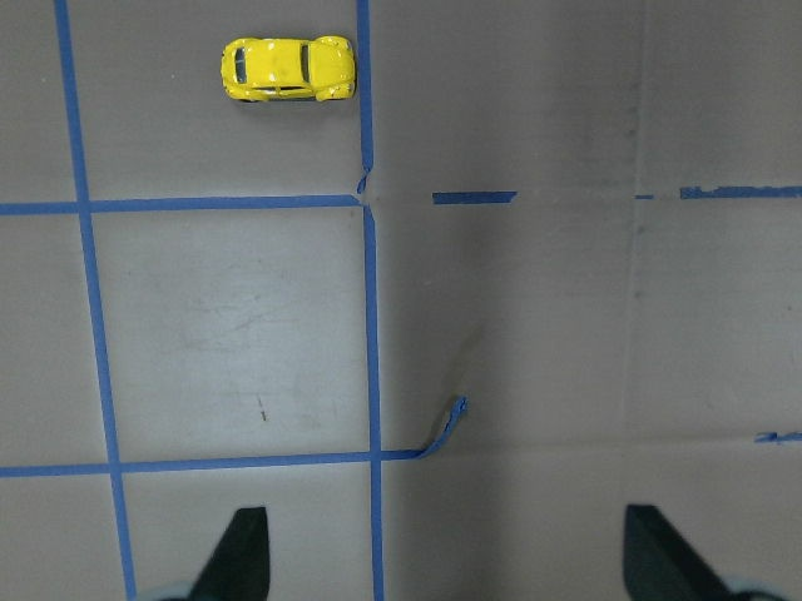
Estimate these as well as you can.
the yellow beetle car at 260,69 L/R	Left
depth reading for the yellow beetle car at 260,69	17.5 in
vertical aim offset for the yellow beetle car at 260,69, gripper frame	Up 8.1 in
